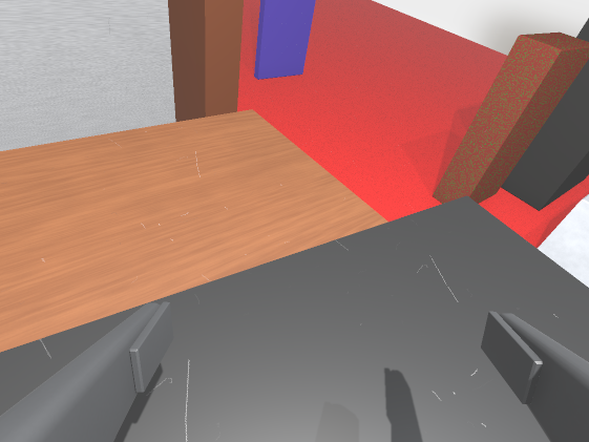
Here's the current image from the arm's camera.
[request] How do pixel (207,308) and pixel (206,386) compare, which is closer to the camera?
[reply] Pixel (206,386)
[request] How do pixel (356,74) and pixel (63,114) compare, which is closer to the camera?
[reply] Pixel (63,114)
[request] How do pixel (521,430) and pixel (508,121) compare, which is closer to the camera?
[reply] Pixel (521,430)
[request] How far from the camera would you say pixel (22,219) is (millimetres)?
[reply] 200 millimeters
